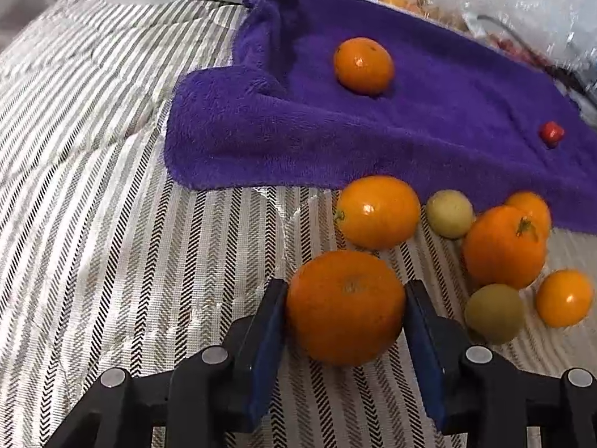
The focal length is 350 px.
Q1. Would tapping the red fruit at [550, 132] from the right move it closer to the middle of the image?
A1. yes

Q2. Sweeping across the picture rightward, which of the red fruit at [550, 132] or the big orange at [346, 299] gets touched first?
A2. the big orange

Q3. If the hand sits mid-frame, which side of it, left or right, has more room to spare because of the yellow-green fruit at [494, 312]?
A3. left

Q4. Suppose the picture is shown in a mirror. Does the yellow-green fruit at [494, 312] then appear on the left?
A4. yes

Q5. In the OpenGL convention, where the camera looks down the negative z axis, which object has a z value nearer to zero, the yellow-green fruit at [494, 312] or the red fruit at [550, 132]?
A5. the yellow-green fruit

